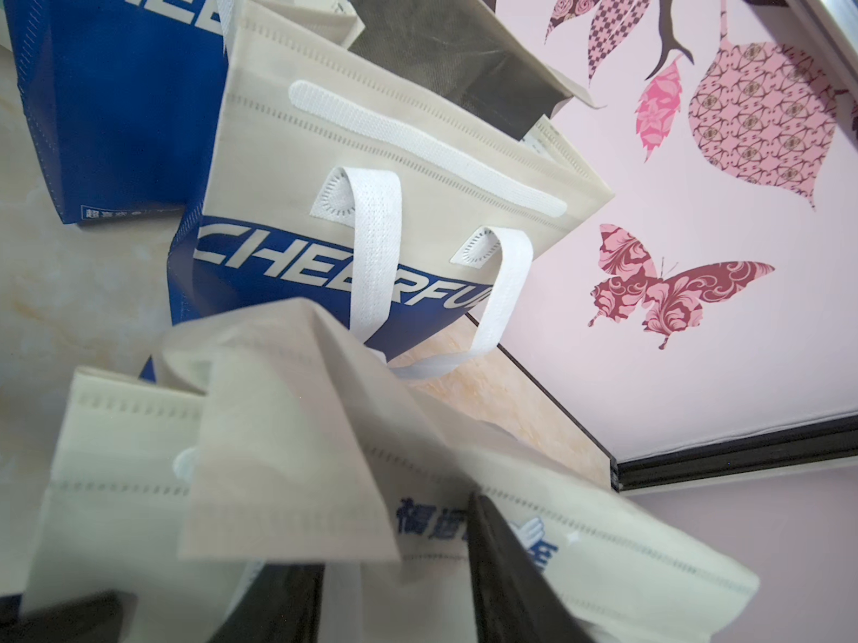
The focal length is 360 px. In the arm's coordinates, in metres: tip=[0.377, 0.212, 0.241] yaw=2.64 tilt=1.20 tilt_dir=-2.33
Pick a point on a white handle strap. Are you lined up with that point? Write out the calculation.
White handle strap: pixel (517, 250)
Where the gripper would land if lowered straight down: (395, 519)
Gap right in the picture: about 0.072 m
Gap up in the picture: about 0.127 m
Picture right, in the arm's axes = (cos(yaw), sin(yaw)) = (cos(2.64), sin(2.64)) = (-0.877, 0.481)
Picture up, in the arm's axes = (-sin(yaw), cos(yaw)) = (-0.481, -0.877)
Move = gap right * picture right + gap up * picture up = 0.072 * (-0.877, 0.481) + 0.127 * (-0.481, -0.877) = (-0.124, -0.077) m
Target = tip + move = (0.377, 0.212) + (-0.124, -0.077) = (0.253, 0.135) m
Distance to move = sqrt((-0.124)^2 + (-0.077)^2) = 0.146 m
Lined up (within 0.02 m)? 0.146 >= 0.02, so no
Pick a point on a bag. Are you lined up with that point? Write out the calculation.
Bag: pixel (351, 160)
Where the gripper would land if lowered straight down: (395, 519)
Gap right in the picture: about -0.028 m
Gap up in the picture: about 0.125 m
Picture right, in the arm's axes = (cos(yaw), sin(yaw)) = (cos(2.64), sin(2.64)) = (-0.877, 0.481)
Picture up, in the arm's axes = (-sin(yaw), cos(yaw)) = (-0.481, -0.877)
Move = gap right * picture right + gap up * picture up = -0.028 * (-0.877, 0.481) + 0.125 * (-0.481, -0.877) = (-0.036, -0.123) m
Target = tip + move = (0.377, 0.212) + (-0.036, -0.123) = (0.341, 0.089) m
Distance to move = sqrt((-0.036)^2 + (-0.123)^2) = 0.128 m
Lined up (within 0.02 m)? 0.128 >= 0.02, so no
